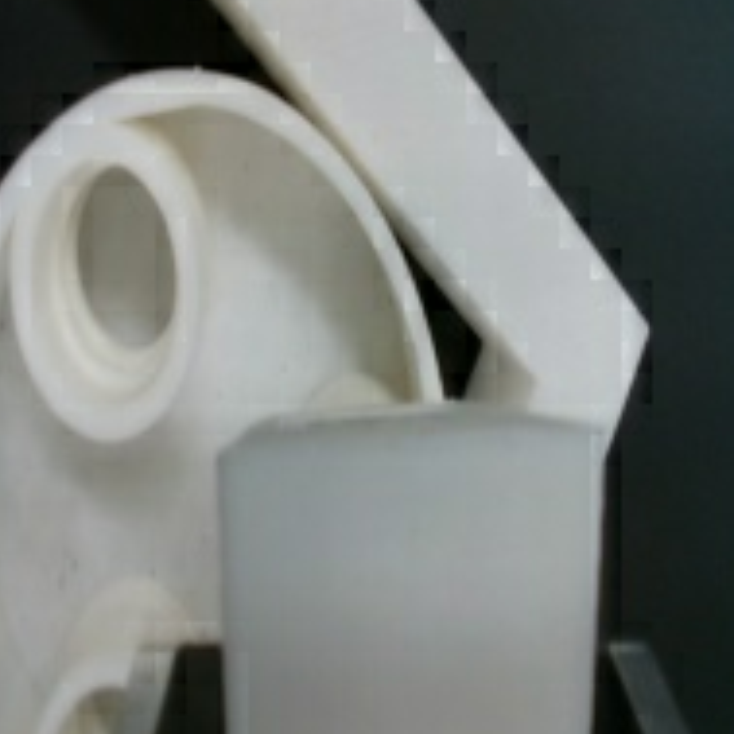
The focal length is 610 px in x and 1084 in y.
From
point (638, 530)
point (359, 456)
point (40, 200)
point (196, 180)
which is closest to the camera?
point (359, 456)

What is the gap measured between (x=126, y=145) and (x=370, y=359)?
0.058 metres

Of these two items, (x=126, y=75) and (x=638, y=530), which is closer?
(x=126, y=75)

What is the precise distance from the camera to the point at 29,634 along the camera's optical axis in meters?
0.134

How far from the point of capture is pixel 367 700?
0.066 metres

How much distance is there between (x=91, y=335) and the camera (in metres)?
0.133

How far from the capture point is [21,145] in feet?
0.436

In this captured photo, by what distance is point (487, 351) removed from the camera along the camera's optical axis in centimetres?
15.4

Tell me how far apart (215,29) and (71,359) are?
2.04 inches

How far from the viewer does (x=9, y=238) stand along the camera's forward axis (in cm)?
11.3

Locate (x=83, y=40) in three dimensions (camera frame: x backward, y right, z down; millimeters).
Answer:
(-134, -62, -40)

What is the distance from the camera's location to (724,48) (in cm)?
16.7

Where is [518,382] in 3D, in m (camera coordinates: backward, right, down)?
(-0.137, 0.034, 0.002)

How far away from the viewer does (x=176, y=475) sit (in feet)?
0.458

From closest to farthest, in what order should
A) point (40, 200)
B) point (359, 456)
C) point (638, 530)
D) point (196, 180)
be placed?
point (359, 456), point (40, 200), point (196, 180), point (638, 530)

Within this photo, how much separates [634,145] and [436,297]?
5.9 centimetres

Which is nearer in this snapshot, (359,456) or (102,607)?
(359,456)

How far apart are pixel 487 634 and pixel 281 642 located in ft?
0.073

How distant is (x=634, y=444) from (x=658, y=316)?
21mm

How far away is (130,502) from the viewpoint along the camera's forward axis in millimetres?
138

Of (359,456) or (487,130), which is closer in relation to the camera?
(359,456)

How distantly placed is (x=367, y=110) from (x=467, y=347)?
52 mm

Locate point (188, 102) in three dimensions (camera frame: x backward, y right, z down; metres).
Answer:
(-0.113, -0.033, -0.028)
